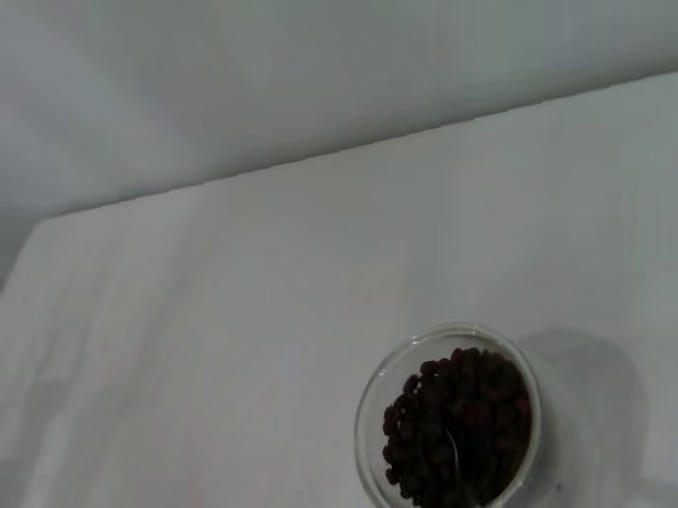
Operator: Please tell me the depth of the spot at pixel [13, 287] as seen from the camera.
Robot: about 0.841m
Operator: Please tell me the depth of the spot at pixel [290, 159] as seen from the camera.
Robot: about 0.583m
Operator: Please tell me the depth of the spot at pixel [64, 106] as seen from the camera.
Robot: about 0.595m
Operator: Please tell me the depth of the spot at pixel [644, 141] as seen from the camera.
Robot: about 0.360m
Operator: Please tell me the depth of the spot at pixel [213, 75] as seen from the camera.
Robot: about 0.500m
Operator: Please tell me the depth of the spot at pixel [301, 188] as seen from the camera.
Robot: about 0.542m
